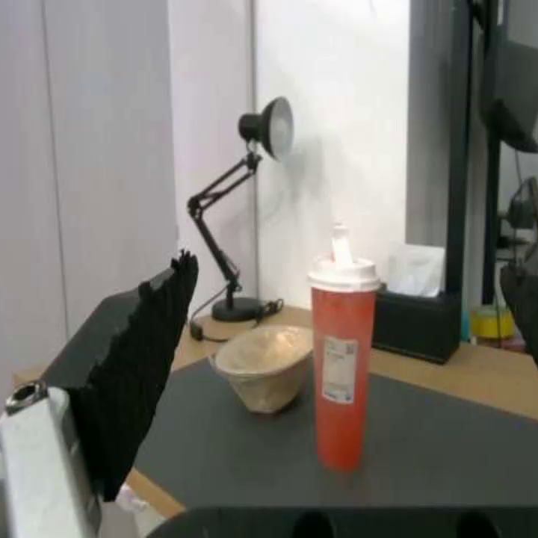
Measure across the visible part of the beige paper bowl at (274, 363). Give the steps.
Physical size ~ 13.9 cm
Opposite edges: (247, 331), (298, 392)
Size in pixels = sqrt((298 - 247)**2 + (392 - 331)**2) = 80 px
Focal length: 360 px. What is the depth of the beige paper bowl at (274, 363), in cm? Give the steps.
Distance = focal length * physical size / size in pixels = 360 * 13.9 / 80 = 62.5 cm
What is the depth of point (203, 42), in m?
1.27
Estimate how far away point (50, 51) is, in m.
1.06
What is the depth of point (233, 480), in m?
0.43
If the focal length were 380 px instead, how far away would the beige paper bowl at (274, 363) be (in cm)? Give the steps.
Distance = focal length * physical size / size in pixels = 380 * 13.9 / 80 = 66.0 cm
